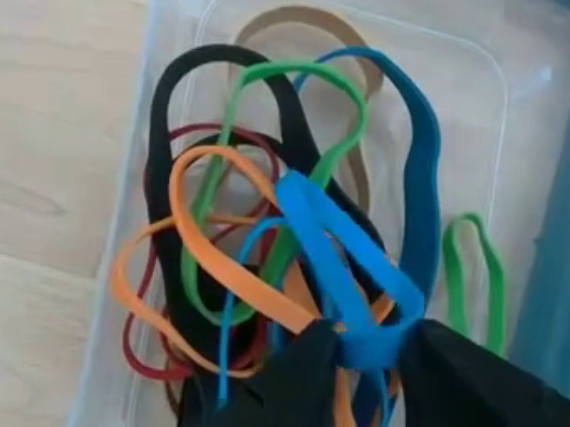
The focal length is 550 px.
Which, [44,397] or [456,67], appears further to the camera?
[456,67]

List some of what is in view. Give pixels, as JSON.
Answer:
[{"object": "broad blue rubber band", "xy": [342, 253]}]

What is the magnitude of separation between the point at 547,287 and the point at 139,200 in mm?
152

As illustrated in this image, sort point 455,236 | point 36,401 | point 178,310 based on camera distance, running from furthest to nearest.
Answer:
point 455,236 > point 36,401 > point 178,310

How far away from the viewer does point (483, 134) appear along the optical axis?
8.14 inches

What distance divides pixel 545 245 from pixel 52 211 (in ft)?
0.59

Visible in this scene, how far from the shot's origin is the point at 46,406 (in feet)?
0.58

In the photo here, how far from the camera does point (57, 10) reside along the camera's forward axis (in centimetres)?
18.8

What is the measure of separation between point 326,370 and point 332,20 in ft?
0.47

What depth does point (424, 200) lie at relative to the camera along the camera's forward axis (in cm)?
17.8

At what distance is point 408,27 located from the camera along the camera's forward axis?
206mm

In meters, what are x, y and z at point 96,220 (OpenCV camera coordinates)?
(-0.062, 0.002, 0.184)

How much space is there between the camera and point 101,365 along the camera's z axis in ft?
0.59

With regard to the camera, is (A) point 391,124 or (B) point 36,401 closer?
(B) point 36,401

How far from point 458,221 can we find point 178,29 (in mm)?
122

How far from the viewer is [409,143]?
20.2 centimetres

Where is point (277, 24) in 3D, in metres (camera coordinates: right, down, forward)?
(-0.002, -0.067, 0.198)

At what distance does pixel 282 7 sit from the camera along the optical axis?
0.19 metres
